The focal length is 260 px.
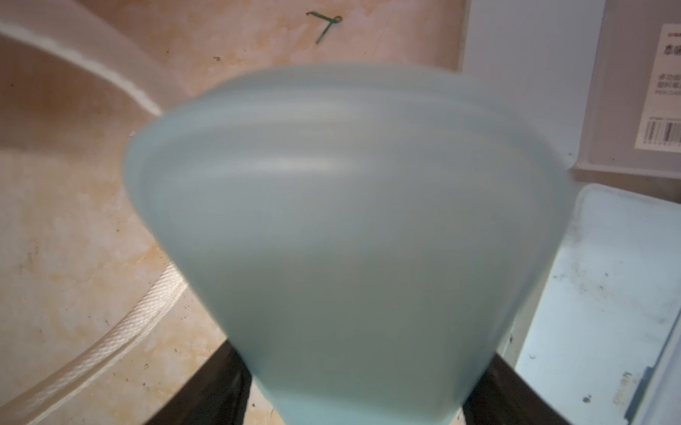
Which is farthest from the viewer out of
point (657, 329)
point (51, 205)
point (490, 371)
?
point (51, 205)

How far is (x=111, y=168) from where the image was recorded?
23.2cm

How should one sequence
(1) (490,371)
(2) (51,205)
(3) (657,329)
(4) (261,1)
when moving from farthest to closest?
(2) (51,205) > (4) (261,1) > (3) (657,329) > (1) (490,371)

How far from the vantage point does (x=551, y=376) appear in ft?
0.48

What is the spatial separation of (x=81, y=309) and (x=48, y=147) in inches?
5.66

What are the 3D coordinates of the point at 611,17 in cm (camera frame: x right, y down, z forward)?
(13.6, -9.1, 12.1)

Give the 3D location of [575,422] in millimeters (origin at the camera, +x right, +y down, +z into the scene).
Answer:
(134, 111, 145)

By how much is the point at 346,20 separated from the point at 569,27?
12.7cm

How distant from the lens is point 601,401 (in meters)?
0.14

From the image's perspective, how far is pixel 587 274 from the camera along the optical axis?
13.4 cm

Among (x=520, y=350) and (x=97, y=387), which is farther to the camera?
(x=97, y=387)

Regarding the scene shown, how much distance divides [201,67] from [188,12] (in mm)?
39

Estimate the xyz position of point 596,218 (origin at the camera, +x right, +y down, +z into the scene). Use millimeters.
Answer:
(134, 3, 130)

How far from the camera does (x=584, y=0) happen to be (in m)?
0.12

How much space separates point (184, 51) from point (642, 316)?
0.33m

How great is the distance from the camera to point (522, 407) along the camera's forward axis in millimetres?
65

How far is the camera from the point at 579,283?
0.444ft

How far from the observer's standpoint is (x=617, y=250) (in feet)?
0.42

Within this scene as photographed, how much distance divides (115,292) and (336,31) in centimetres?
28.3

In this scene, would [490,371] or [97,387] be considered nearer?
[490,371]

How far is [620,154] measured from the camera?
126 millimetres

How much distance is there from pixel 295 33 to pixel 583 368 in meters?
0.26
